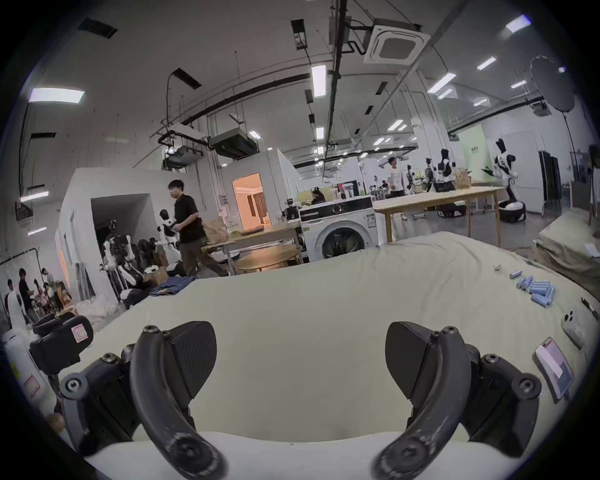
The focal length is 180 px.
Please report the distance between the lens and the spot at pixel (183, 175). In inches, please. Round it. 200 in
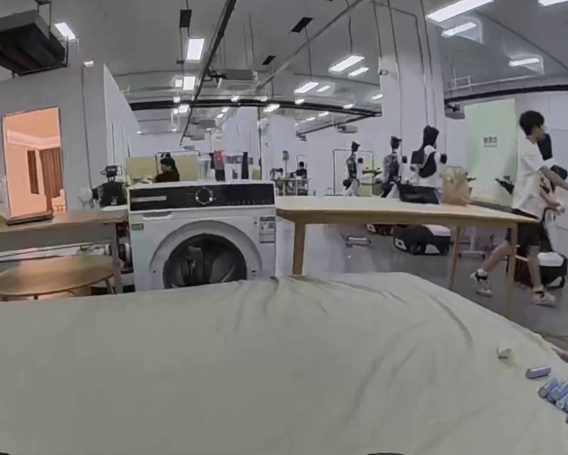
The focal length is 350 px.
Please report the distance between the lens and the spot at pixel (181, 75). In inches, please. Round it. 322 in
